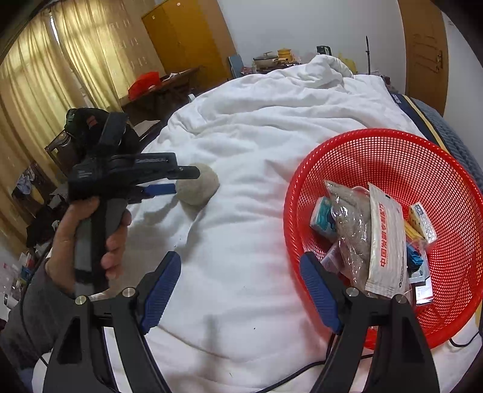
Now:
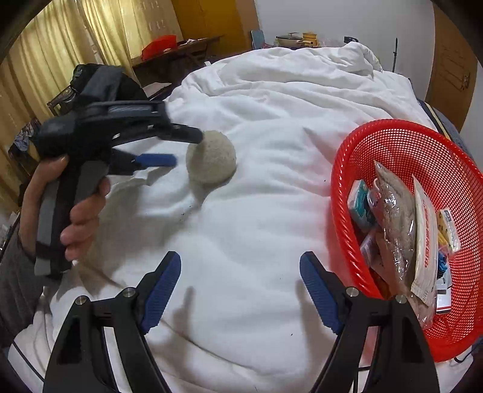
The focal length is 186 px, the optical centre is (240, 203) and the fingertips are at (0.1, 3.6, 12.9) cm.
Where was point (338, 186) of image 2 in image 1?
[289, 211]
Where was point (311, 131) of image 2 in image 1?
[275, 160]
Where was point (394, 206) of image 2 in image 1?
[345, 217]
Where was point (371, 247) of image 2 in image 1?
[336, 255]
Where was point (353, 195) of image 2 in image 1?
[316, 212]
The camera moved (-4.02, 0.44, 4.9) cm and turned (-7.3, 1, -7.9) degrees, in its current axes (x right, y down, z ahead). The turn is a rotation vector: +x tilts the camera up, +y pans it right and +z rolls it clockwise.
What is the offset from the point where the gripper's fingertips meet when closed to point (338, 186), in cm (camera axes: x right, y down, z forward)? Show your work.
In image 1: (289, 211)
Lens distortion: too large to triangulate
Estimated depth ~ 15.6 cm
Right of the camera ~ 9.1 cm
Down from the camera ~ -1.6 cm
Offset = (right, down, depth) - fingertips = (9.1, -1.6, 15.6) - (0.1, 3.6, 12.9) = (9.0, -5.2, 2.7) cm
Would closing now pinch that exact spot? no
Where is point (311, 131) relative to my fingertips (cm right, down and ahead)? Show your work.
In image 1: (275, 160)
Lens distortion: too large to triangulate
Estimated depth ~ 23.6 cm
Right of the camera ~ 10.1 cm
Down from the camera ~ -10.1 cm
Offset = (right, down, depth) - fingertips = (10.1, -10.1, 23.6) - (0.1, 3.6, 12.9) = (10.0, -13.7, 10.7) cm
Would closing now pinch that exact spot? no
